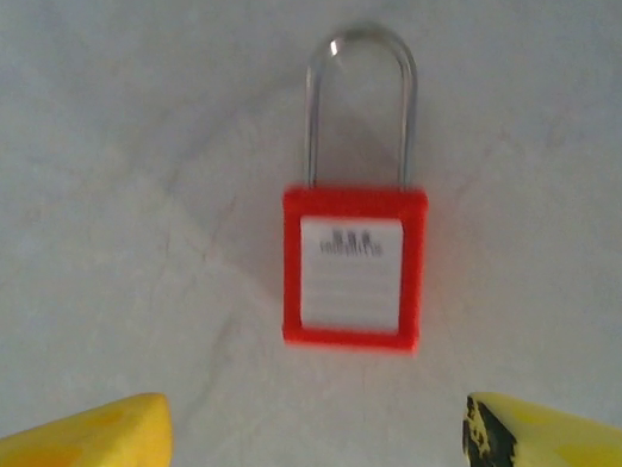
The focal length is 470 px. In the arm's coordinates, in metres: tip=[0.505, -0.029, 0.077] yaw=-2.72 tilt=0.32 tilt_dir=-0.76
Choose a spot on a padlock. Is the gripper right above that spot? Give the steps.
Padlock: pixel (353, 238)
Going straight down, the gripper lands at: (333, 342)
Offset right in the image ≈ 0.005 m
Offset up in the image ≈ 0.029 m
Image right, in the arm's axes = (cos(yaw), sin(yaw)) = (cos(-2.72), sin(-2.72)) = (-0.912, -0.409)
Image up, in the arm's axes = (-sin(yaw), cos(yaw)) = (0.409, -0.912)
Move = offset right · image right + offset up · image up = 0.005 · (-0.912, -0.409) + 0.029 · (0.409, -0.912) = (0.007, -0.028) m
Goal = tip + move = (0.505, -0.029) + (0.007, -0.028) = (0.512, -0.057) m
Distance to move = √(0.007² + (-0.028)²) = 0.029 m
Lined up (within 0.02 m)? 0.029 ≥ 0.02, so no
